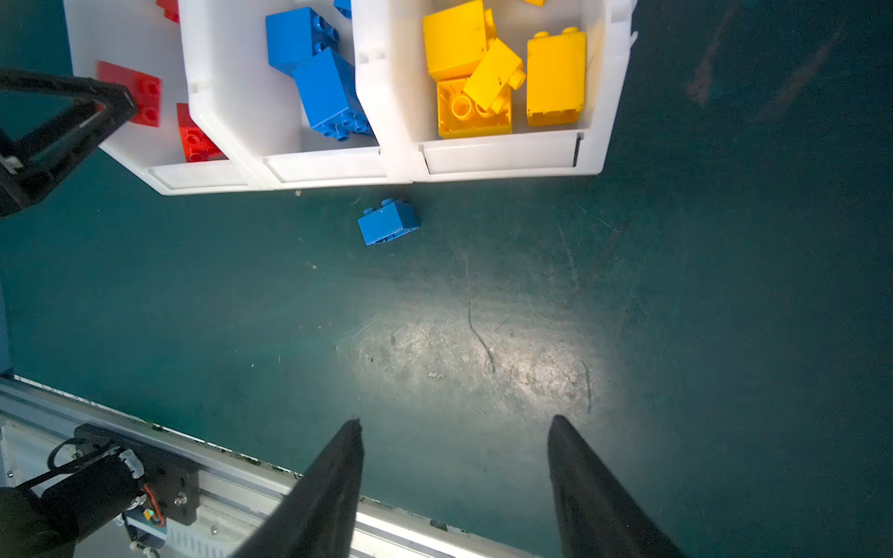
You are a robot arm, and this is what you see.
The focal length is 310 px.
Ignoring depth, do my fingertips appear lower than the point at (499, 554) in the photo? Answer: Nope
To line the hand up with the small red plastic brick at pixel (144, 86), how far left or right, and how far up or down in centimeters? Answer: 20.5 cm to the left; 9.3 cm up
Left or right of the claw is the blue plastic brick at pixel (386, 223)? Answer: Left
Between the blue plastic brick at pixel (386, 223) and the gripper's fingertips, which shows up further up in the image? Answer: The blue plastic brick at pixel (386, 223)
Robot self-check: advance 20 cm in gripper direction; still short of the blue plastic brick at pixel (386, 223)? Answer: Nope
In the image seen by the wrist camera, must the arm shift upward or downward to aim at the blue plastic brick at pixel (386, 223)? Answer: Up
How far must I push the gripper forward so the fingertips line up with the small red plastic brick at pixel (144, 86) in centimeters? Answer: Around 18.4 cm
